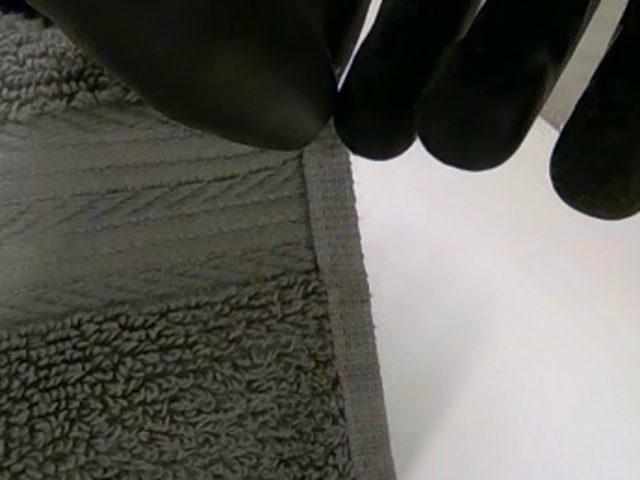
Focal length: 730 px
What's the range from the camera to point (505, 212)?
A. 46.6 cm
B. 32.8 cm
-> A
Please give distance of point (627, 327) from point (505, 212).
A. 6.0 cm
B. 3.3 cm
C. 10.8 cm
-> C
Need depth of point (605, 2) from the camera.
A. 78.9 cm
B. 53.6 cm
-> B
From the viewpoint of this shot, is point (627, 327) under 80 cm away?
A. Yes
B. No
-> A
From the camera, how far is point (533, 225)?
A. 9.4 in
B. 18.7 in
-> B
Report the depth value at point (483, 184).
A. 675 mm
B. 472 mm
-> B
